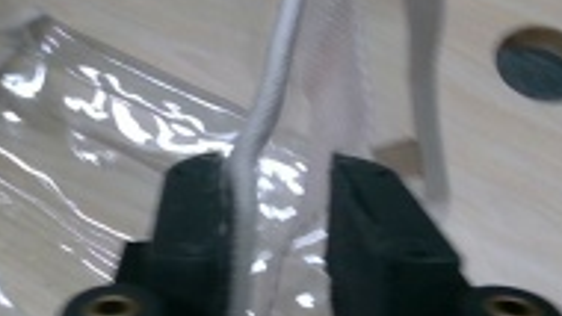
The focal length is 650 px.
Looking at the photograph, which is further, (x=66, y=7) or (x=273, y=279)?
(x=66, y=7)

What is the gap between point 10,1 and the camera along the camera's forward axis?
36.9cm

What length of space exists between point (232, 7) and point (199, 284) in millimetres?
307

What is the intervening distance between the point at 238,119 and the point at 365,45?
8.1 cm

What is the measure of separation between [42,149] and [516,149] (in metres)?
0.23

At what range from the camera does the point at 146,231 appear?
29.9 cm

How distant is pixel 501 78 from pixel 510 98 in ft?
0.05

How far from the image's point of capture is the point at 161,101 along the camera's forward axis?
33.5 cm

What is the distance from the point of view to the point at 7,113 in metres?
0.33

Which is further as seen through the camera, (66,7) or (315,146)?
(66,7)

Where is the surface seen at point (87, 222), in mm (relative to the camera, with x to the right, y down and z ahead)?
(-94, 31, 302)

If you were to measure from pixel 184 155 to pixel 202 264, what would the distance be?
9.79 inches

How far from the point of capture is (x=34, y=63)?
0.35 meters

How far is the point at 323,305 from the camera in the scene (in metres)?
0.28

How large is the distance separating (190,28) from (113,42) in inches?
1.73

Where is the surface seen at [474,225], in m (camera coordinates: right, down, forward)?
(0.087, 0.031, 0.302)

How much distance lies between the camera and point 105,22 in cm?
36.1

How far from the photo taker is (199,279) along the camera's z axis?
2.97 inches

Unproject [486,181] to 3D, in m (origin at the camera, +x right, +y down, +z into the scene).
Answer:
(0.096, 0.011, 0.313)

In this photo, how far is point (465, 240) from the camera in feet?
0.98
